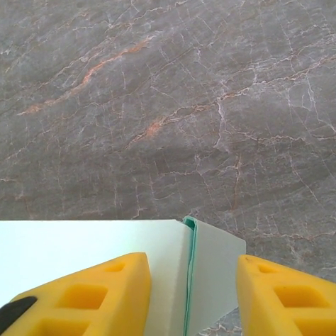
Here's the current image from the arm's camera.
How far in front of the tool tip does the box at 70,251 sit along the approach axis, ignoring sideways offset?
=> 2.0 cm
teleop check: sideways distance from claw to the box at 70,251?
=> 5.2 cm to the left
